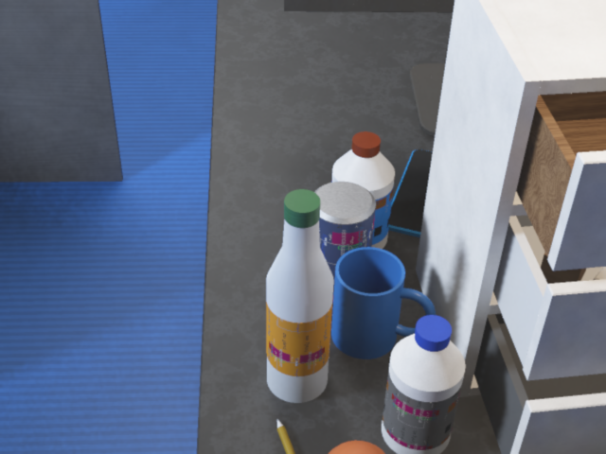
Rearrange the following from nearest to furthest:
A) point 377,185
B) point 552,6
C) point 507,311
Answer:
point 552,6, point 507,311, point 377,185

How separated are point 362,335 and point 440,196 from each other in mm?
157

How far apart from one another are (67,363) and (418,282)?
91.8 centimetres

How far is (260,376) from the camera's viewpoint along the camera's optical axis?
91.7cm

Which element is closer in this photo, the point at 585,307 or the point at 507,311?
the point at 585,307

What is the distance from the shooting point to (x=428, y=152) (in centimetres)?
118.3

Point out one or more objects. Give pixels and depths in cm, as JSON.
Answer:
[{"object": "mug", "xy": [368, 314], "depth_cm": 89.2}]

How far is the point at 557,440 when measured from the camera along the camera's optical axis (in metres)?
0.79

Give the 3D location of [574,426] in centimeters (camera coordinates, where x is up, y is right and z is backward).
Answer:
(-16.7, 22.7, -77.4)

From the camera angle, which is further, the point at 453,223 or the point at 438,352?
the point at 453,223

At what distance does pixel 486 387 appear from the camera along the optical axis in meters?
0.87

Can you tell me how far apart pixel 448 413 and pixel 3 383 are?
1103 mm

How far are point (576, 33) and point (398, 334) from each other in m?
0.36

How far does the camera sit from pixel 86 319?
1802mm

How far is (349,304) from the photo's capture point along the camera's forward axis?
892mm

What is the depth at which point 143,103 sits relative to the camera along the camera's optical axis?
2.35m

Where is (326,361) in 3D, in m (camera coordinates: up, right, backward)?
(-0.128, 0.022, -0.879)

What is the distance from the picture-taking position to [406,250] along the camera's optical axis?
1.06 metres
